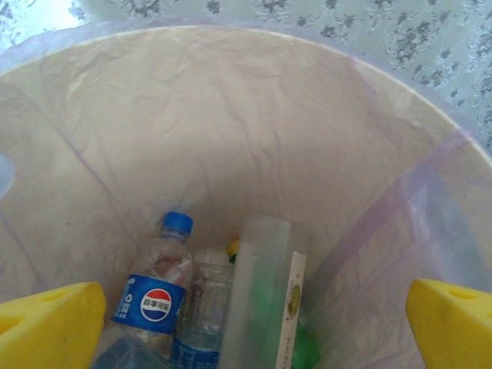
### If the gripper needs to retreat from the Pepsi bottle at (157, 296), does it go left or right from the camera's viewpoint?
Right.

### For a viewer looking at a mirror reflection of this photo, which item sits on the right-hand side, the tall bottle at (261, 284) or the Pepsi bottle at (157, 296)?
The Pepsi bottle.

